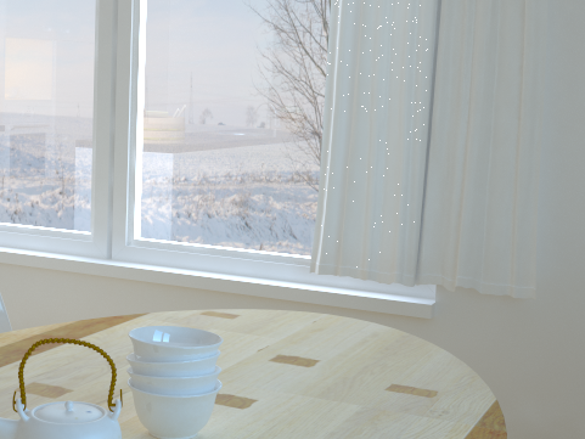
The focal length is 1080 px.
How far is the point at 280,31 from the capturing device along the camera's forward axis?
4.05 metres

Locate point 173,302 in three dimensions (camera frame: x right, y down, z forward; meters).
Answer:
(-0.47, 0.33, 4.23)

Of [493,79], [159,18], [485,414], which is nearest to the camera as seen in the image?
[485,414]

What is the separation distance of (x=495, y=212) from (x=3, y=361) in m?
2.02

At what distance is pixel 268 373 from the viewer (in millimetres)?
2107

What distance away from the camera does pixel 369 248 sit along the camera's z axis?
3769mm

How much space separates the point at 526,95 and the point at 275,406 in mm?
1989

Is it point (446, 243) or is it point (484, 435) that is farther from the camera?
point (446, 243)

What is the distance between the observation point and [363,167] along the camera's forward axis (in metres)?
3.78

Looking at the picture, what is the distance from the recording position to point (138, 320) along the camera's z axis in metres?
2.50

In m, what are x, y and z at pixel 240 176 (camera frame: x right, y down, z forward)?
(-0.20, -0.16, 4.17)

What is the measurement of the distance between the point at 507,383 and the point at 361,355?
63.8 inches

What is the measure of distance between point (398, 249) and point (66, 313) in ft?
4.93

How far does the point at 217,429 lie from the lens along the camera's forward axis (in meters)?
1.75

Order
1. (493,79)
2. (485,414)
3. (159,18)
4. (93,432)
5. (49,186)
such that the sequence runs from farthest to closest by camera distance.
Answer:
(49,186)
(159,18)
(493,79)
(485,414)
(93,432)

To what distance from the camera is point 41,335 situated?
231cm

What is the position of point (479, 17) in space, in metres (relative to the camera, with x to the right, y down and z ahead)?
(0.61, -0.66, 3.60)

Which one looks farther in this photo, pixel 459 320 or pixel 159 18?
pixel 159 18

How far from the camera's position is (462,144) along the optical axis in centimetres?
367

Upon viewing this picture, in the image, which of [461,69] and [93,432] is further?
[461,69]

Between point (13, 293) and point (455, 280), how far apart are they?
1913mm

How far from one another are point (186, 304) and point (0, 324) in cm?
148

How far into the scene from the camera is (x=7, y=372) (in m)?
2.00
